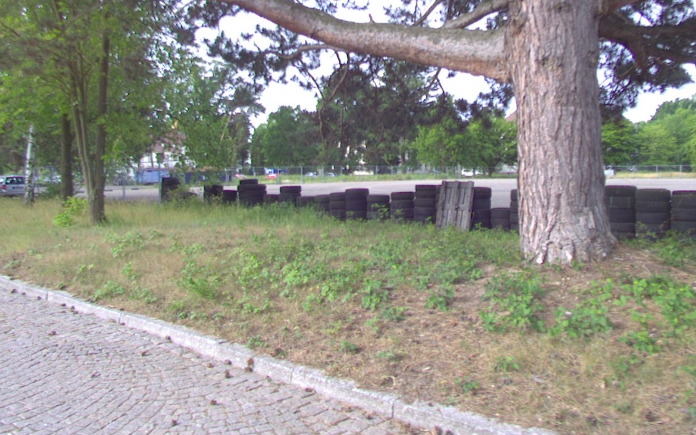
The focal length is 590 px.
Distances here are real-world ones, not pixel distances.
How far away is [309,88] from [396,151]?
2.74 meters

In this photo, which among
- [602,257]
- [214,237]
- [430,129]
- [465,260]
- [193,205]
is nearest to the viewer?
[602,257]

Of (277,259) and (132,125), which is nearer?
(277,259)

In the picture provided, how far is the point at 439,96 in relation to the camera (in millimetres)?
12494

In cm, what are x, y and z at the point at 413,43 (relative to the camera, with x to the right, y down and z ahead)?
(86, -222, 760)

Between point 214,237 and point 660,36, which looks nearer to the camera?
point 660,36

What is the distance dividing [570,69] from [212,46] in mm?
9699

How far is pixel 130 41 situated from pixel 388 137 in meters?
6.50

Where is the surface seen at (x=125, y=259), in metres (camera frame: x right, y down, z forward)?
(-3.19, 0.58, 8.80)

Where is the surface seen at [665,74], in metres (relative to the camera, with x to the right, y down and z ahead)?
(5.81, -2.53, 10.41)

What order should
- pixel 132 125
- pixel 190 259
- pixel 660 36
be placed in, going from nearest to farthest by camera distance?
pixel 660 36 < pixel 190 259 < pixel 132 125

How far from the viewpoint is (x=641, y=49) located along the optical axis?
7196 mm

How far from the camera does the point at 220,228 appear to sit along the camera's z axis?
12.5 meters

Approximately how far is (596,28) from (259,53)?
9.09m

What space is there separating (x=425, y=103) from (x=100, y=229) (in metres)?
7.45

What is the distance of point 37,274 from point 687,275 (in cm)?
813

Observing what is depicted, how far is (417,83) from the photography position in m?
12.2

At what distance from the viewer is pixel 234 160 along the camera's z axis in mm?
18294

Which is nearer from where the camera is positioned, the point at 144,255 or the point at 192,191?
the point at 144,255

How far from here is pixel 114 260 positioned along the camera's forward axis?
8810 millimetres

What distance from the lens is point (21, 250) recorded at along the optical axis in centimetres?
1051

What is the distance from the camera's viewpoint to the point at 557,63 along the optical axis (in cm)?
565

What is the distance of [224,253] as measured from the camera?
9073 millimetres
